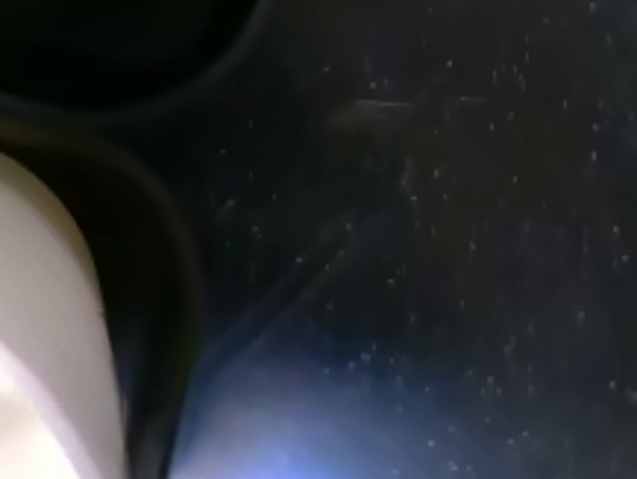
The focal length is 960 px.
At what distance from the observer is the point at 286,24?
163mm

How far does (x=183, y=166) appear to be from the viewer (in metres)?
0.164

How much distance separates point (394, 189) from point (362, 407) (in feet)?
0.127

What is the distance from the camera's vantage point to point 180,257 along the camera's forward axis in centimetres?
16.6

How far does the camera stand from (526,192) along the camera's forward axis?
168 millimetres

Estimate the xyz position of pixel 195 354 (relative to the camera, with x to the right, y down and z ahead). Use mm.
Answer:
(-22, 20, 169)

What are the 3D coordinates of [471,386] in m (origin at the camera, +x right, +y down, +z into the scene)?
(0.026, 0.026, 0.172)

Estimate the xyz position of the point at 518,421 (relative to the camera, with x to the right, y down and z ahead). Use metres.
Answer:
(0.035, 0.032, 0.173)

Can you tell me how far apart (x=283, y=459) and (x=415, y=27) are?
0.257ft

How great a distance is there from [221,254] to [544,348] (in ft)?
0.192

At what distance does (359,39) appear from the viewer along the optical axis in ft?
0.538

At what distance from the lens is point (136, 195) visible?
16.5cm

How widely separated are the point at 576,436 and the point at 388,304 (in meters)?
0.041

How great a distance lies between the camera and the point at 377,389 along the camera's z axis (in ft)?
0.561

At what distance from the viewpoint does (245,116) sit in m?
0.164

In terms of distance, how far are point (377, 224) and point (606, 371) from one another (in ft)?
0.157

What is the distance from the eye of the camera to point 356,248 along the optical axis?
168 mm

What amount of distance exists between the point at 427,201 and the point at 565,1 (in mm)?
39
